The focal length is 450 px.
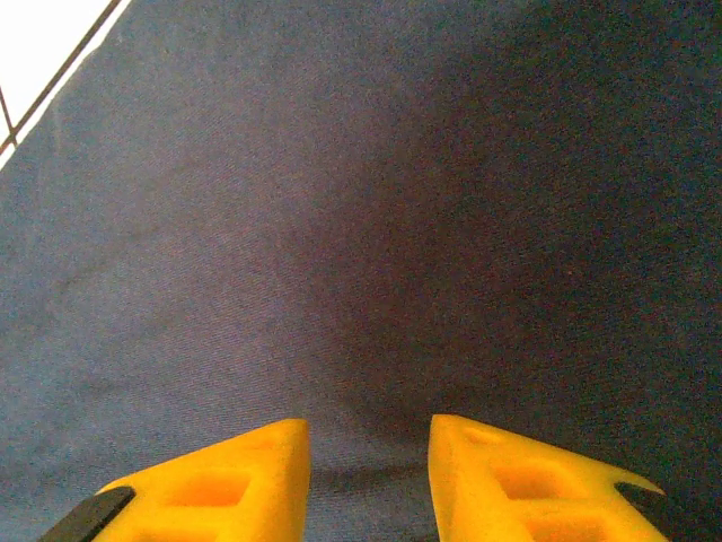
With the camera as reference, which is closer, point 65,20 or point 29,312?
point 65,20

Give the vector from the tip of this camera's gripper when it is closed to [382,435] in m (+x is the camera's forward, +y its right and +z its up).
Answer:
(0.010, 0.003, -0.003)

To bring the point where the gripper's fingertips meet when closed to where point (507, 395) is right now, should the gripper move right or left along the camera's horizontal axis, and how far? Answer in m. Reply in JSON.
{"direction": "right", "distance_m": 0.027}

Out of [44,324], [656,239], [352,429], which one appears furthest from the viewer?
[44,324]

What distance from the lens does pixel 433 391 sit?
9.7 centimetres

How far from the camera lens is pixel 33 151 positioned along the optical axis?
172 millimetres

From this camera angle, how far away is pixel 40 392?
18.2 centimetres

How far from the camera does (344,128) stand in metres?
0.10

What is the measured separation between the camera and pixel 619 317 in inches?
3.09

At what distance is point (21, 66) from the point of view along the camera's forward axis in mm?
171

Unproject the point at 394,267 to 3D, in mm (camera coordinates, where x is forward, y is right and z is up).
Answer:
(99, 7, 2)

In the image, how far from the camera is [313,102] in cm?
10.7

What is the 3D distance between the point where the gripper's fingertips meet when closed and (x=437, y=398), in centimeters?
1.7

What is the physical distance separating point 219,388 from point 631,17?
0.13 metres

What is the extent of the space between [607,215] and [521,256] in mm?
16

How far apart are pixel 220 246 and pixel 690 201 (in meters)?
0.11

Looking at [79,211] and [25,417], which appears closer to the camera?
[79,211]

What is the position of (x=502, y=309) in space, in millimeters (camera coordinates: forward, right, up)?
(88, 28, -7)

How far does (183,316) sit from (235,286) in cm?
2.4

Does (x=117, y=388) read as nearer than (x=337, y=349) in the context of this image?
No

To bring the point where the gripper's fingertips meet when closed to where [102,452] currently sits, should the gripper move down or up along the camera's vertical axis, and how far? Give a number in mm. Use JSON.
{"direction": "down", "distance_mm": 31}

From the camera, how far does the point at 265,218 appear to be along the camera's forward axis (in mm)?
117

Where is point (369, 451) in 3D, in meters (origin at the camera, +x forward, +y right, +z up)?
(0.106, 0.002, -0.042)

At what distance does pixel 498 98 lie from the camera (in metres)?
0.09

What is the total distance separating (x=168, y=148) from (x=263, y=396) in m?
0.08

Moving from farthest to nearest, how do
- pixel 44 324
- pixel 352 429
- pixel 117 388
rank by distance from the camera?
pixel 44 324, pixel 117 388, pixel 352 429

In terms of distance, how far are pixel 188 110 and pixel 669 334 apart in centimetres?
12.9
